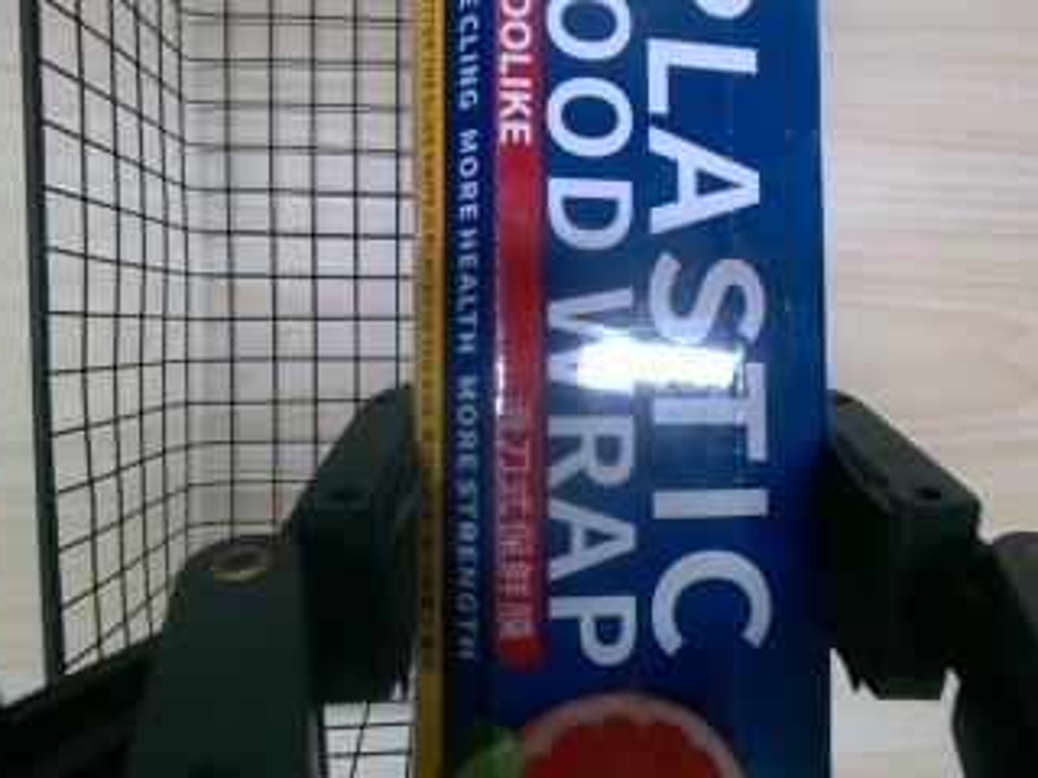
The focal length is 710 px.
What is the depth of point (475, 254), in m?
0.080
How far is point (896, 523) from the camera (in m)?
0.070
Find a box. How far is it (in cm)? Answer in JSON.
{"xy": [621, 299], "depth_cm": 8.0}
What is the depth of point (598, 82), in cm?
8.2
